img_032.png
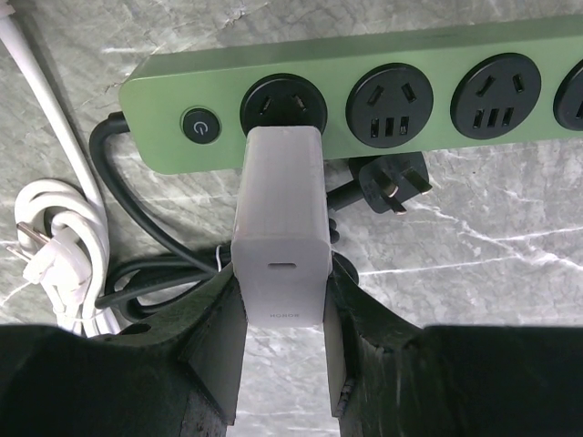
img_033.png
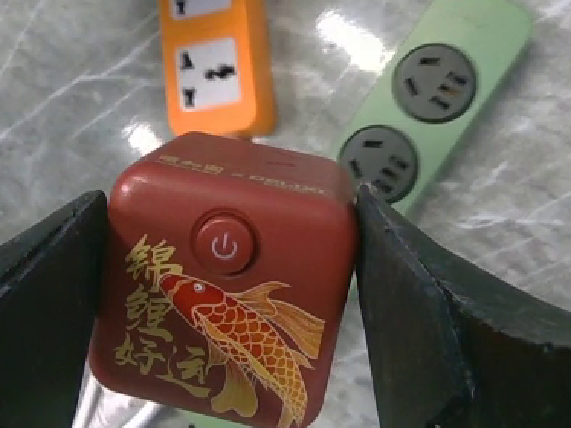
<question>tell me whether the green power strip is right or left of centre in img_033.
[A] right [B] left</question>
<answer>[A] right</answer>
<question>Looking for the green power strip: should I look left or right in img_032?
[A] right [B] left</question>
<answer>[B] left</answer>
